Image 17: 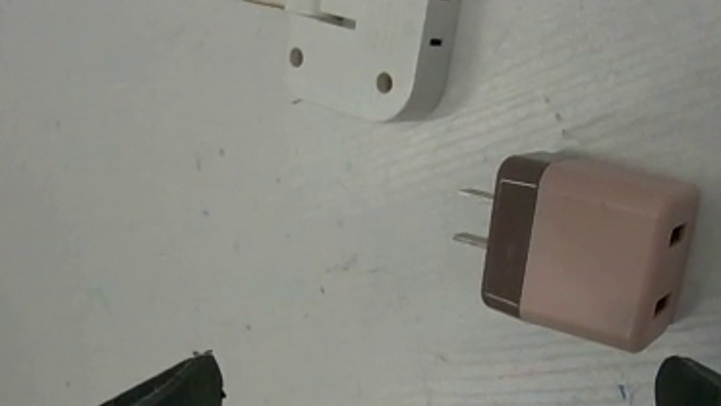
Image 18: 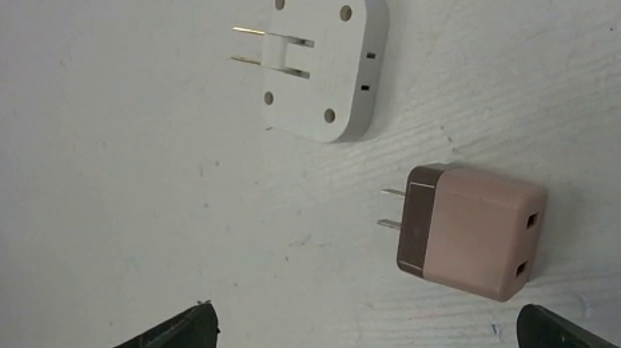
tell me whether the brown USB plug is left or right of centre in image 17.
right
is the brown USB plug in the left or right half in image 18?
right
